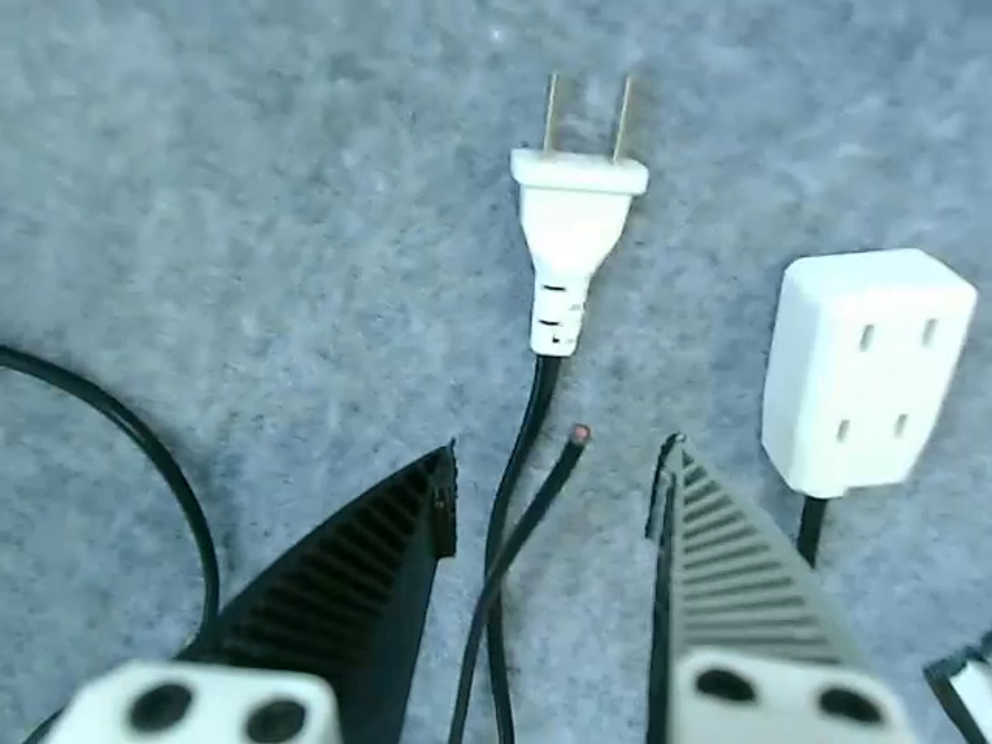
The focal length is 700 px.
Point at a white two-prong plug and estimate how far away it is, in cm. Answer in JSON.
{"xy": [577, 197], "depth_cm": 12.5}
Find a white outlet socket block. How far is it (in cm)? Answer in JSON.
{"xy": [870, 337], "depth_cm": 13.2}
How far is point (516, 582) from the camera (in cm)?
18.1
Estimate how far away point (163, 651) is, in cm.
18.8
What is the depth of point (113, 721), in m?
0.069
